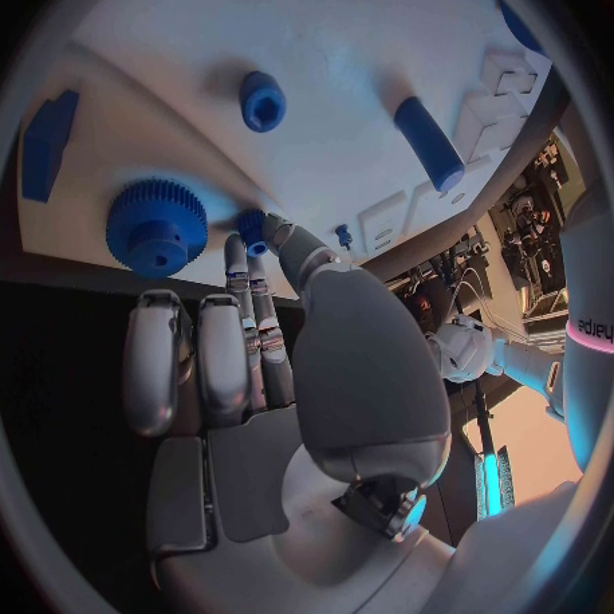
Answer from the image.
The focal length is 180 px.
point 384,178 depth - 12.7 centimeters
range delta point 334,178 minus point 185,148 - 5.4 centimeters
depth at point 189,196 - 7.7 centimeters
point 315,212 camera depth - 14.2 centimeters
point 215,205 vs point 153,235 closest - point 153,235
